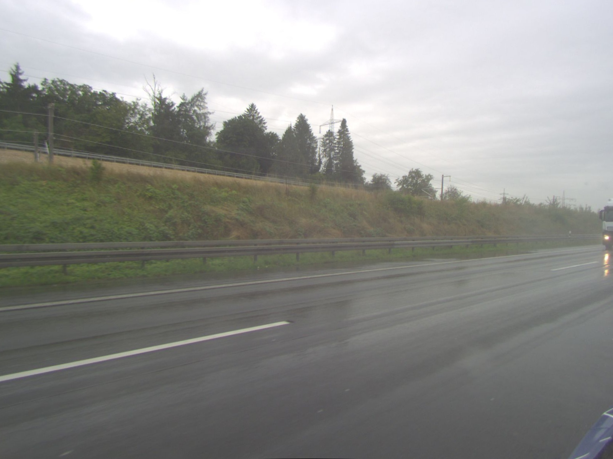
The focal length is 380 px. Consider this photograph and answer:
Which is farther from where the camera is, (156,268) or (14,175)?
(14,175)

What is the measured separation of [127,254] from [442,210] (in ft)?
92.3

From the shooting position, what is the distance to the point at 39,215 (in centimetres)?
1294

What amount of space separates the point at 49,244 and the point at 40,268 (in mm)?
744

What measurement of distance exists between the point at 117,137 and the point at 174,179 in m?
63.9

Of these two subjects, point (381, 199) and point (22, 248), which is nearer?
point (22, 248)

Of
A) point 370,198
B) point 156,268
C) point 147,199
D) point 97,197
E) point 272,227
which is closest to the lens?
point 156,268

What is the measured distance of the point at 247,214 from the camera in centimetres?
1871

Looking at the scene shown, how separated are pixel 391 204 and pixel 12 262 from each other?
2390 centimetres

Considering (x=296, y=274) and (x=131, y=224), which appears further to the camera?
(x=131, y=224)

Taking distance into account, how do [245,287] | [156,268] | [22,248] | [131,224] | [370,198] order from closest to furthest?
1. [245,287]
2. [22,248]
3. [156,268]
4. [131,224]
5. [370,198]

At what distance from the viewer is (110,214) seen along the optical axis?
574 inches

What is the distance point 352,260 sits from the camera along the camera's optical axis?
16.4m

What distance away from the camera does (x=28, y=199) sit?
13829 mm

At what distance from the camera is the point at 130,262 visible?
507 inches

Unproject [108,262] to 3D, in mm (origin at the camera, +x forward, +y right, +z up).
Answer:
(12443, -6421, -1030)

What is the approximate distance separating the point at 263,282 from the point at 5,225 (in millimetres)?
8708

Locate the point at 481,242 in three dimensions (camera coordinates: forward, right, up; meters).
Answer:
(25.52, 11.79, -0.84)

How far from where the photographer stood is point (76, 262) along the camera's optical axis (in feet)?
33.4

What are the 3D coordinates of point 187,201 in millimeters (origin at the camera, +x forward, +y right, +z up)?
(17895, -5551, 1286)

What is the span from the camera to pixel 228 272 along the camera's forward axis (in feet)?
41.9

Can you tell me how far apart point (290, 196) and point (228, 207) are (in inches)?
223

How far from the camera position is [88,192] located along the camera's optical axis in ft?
51.2
